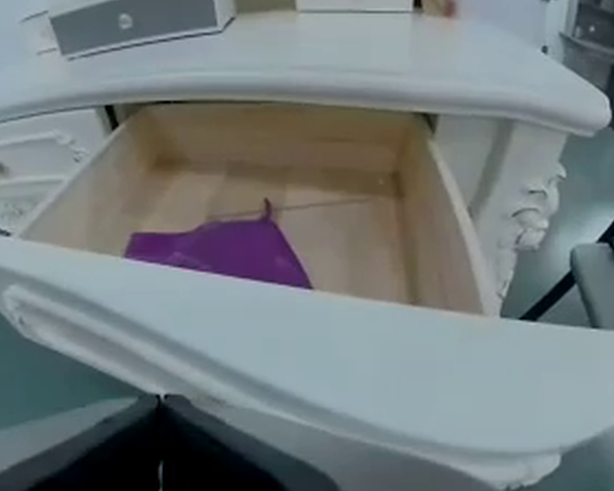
> Depth of the spot at <441, 161> from the viewer? Give it in inches. A rough figure will do.
11 inches
> From where this photo was taken, how far away is the spot at <14, 23>? Give it in inches. A rough figure will do.
20 inches
> Taking the spot at <446, 257> as the closer one, how much farther is the spot at <266, 233>? Give it in inches. A rough figure will do.
2 inches
